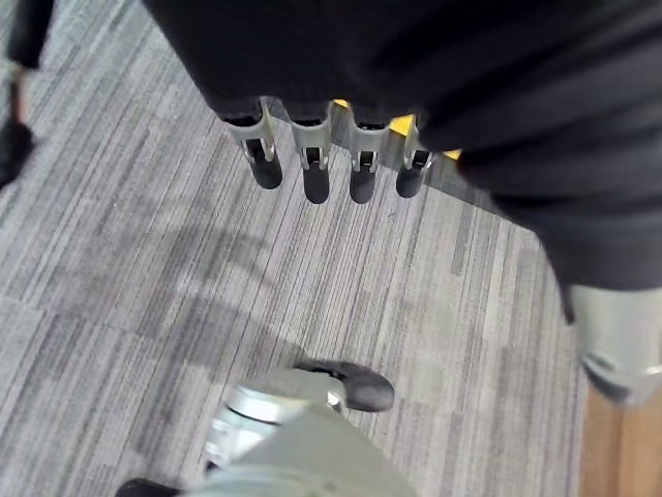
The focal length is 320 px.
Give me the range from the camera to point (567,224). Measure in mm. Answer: 61 millimetres
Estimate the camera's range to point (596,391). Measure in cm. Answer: 74.9 centimetres
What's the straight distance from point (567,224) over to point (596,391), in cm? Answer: 93.1 centimetres
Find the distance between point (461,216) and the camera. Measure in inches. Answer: 28.9 inches
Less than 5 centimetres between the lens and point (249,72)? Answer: no
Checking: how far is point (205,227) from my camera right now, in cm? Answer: 58.6 centimetres
